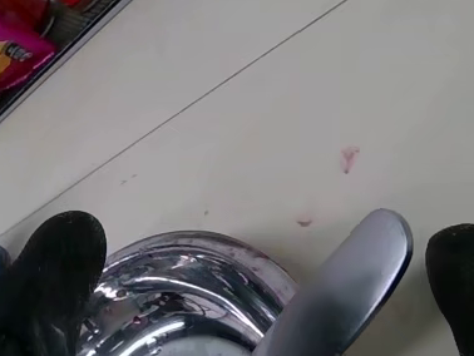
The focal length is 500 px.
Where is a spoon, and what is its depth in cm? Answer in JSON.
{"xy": [321, 321], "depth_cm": 7.7}
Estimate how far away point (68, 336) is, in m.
0.083
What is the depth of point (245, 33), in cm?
22.3
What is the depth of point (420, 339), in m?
0.102
